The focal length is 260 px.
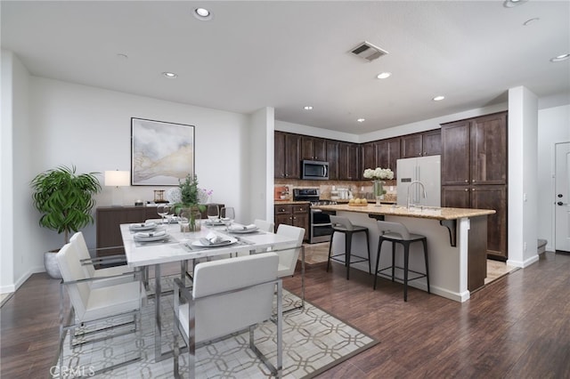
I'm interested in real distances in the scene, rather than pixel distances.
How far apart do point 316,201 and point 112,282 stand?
4.75 metres

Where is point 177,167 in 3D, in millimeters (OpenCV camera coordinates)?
(-1941, -395, 4652)

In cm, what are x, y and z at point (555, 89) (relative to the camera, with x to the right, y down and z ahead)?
(425, -158, 405)

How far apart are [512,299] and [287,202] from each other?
375 cm

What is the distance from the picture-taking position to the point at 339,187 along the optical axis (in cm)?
711

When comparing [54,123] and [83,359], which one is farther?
[54,123]

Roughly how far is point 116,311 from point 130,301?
9cm

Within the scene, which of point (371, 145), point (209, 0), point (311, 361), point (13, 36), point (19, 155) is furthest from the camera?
point (371, 145)

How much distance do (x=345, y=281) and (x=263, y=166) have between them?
2619 mm

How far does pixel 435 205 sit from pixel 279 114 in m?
3.67

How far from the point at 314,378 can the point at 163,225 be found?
2050 mm

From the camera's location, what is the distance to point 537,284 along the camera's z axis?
321 centimetres

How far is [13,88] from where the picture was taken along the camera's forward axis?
119 inches

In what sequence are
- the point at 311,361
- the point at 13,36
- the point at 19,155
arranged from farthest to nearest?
the point at 19,155 → the point at 13,36 → the point at 311,361

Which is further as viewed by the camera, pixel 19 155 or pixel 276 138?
pixel 276 138

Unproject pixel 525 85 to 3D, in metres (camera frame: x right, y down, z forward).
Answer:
(3.62, -1.56, 3.88)

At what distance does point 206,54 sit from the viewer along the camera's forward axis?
298cm

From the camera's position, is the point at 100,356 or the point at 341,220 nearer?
the point at 100,356

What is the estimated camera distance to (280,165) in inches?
224

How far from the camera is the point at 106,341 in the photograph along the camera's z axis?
2037 millimetres

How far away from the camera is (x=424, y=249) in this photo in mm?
2922

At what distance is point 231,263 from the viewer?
137cm

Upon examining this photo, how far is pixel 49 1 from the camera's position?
214 centimetres
